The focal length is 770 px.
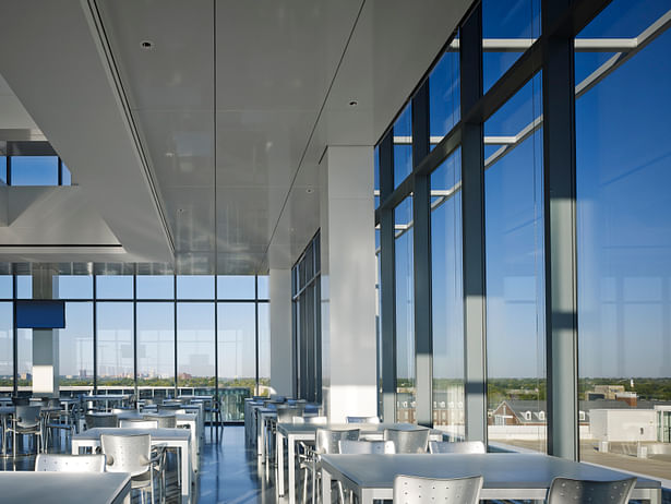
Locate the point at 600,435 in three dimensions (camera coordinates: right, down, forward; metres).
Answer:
(1.38, 0.96, 4.02)

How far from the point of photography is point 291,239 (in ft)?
47.9

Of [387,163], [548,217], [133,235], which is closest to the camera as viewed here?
[548,217]

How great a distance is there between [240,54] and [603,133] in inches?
119

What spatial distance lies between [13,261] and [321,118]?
8.74 m

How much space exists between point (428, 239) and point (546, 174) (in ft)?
9.92

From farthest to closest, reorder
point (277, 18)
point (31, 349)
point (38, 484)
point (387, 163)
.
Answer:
1. point (31, 349)
2. point (387, 163)
3. point (277, 18)
4. point (38, 484)

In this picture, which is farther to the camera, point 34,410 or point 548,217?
point 34,410

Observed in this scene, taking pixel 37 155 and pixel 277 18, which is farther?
pixel 37 155

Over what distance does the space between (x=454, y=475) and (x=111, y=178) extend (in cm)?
553

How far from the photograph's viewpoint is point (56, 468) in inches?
181

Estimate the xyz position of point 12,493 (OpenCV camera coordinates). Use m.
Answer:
(-1.46, 1.09, 3.49)

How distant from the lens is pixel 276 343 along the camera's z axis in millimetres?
18688

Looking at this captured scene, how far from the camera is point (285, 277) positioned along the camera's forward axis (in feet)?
62.1

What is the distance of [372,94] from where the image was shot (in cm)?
715

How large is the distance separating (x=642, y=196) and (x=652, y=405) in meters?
0.98

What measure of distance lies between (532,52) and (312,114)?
3137 mm

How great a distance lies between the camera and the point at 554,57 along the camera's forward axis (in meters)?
4.49

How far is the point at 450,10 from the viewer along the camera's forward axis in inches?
224

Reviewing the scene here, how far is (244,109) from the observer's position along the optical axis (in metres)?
7.32

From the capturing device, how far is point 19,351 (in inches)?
728

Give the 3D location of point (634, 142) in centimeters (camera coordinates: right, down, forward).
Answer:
(147, -54, 379)

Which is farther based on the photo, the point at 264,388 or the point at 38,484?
the point at 264,388
